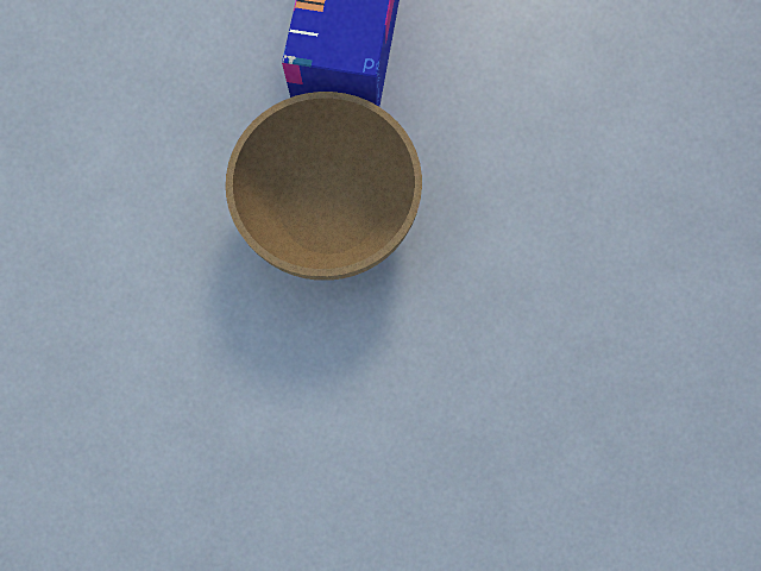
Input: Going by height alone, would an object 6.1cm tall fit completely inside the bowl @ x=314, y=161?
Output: no
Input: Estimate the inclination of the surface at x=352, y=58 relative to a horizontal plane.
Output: 0°
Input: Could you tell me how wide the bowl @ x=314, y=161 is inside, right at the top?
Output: 10.6cm
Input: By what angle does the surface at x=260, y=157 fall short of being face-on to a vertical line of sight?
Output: 65°
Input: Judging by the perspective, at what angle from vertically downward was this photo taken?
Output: 13°
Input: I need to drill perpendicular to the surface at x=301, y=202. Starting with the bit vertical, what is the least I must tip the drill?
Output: 0°
